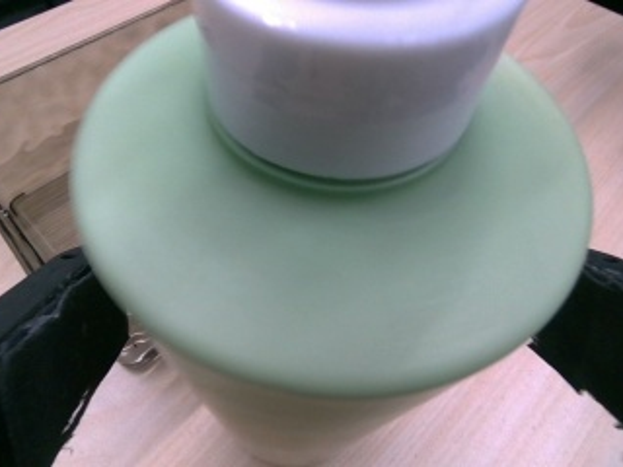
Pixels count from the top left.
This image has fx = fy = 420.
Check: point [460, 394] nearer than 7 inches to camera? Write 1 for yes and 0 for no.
0
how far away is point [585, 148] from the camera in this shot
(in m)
0.32
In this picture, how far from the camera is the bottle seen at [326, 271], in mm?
62
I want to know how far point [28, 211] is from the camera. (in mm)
259
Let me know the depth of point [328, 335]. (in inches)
2
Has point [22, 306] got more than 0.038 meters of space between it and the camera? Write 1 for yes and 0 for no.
1
